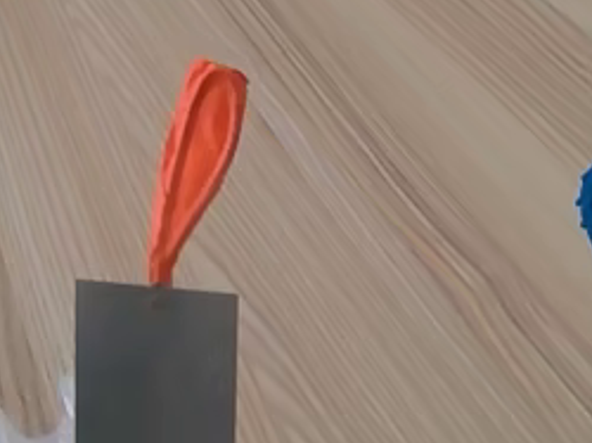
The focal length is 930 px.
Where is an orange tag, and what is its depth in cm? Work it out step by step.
Pixel: (214, 100)
Endpoints: (154, 283), (226, 67)
Size in the image = sqrt((226 - 154)^2 + (283 - 67)^2) = 228 px
Actual size: about 5.7 cm
Depth = focal length * actual size / size in the image = 930 * 5.7 / 228 = 23.2 cm
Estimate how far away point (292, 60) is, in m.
0.510
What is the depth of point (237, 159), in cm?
45.3
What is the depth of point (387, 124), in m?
0.465
